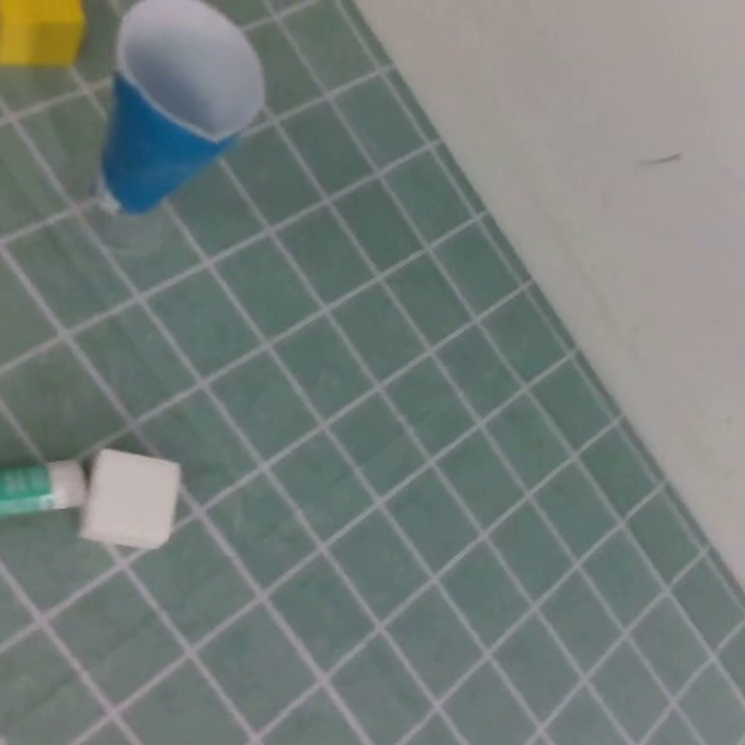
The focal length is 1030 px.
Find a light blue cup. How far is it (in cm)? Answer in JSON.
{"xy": [189, 72], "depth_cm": 40.6}
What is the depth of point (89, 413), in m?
0.47
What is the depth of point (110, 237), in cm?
49.7
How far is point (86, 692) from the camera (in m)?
0.44
